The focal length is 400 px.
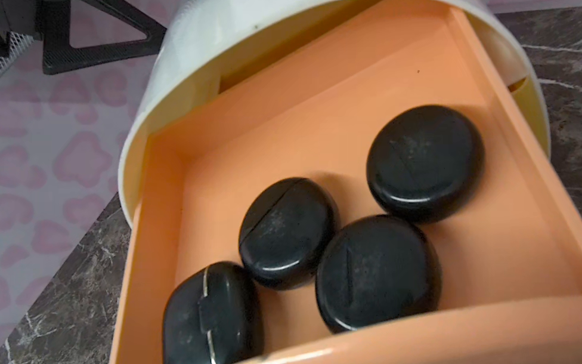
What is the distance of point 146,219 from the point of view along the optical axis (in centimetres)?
22.3

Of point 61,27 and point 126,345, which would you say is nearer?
point 126,345

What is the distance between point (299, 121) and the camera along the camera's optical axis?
9.05 inches

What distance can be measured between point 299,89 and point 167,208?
0.316 feet

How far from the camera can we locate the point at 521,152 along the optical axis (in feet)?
0.407

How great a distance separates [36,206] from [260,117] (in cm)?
61.6

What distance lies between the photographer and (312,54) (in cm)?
21.9

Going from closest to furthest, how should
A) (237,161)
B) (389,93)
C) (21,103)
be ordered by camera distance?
(389,93)
(237,161)
(21,103)

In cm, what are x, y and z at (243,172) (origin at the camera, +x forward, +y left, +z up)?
(23.4, 2.5, 0.4)

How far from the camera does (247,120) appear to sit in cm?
24.7

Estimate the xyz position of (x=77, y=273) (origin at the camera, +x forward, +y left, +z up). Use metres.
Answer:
(0.665, 0.319, -0.133)

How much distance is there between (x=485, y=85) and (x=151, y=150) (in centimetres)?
18.2

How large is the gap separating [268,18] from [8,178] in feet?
2.217

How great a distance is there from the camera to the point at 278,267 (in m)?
0.157

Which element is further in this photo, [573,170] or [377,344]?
[573,170]

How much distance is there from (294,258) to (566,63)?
375mm

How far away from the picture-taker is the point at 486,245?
131 millimetres

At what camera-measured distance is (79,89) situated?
738 millimetres

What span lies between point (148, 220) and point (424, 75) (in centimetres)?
15.8

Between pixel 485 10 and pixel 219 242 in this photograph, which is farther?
pixel 219 242

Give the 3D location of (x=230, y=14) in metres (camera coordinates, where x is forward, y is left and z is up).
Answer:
(0.182, 0.024, 0.066)

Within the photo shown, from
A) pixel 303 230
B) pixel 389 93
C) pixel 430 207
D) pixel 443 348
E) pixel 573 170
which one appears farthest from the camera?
pixel 573 170

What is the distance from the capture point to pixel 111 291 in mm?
588
